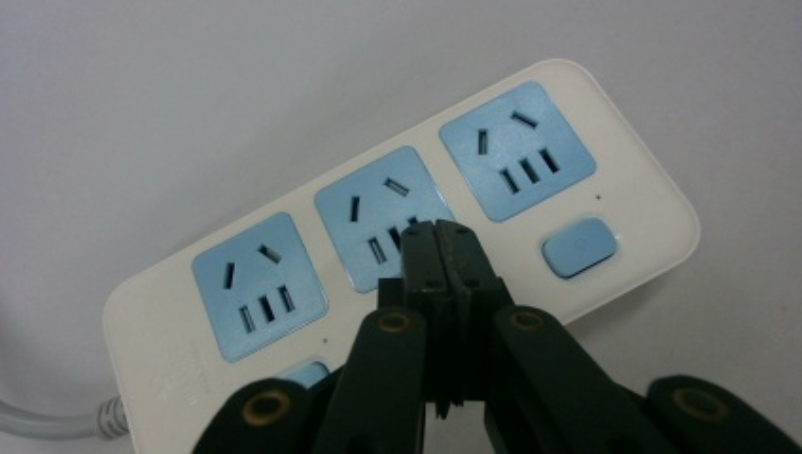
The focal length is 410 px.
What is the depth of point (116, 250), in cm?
16.4
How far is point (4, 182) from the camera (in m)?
0.180
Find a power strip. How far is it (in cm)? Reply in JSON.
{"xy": [606, 142], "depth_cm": 12.0}
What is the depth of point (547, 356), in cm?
6.2
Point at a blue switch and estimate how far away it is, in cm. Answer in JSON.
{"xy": [579, 248], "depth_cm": 11.1}
